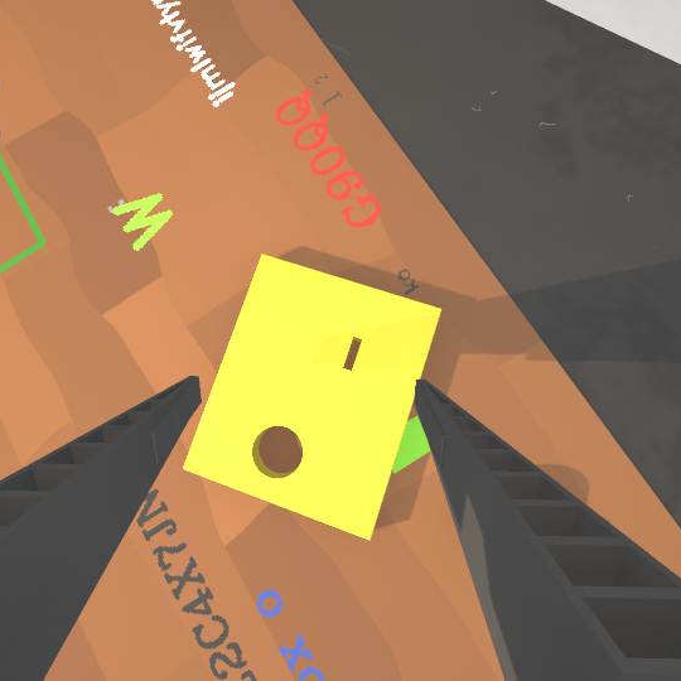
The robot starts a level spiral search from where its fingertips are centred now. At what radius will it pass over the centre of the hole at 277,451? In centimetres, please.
3.2

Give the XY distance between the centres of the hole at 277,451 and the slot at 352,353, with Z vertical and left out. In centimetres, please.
5.5

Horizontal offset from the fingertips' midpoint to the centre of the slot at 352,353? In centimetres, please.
2.4

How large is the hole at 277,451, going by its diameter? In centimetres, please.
2.3

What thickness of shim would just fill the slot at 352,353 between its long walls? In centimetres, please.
0.4

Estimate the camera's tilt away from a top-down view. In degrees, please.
8

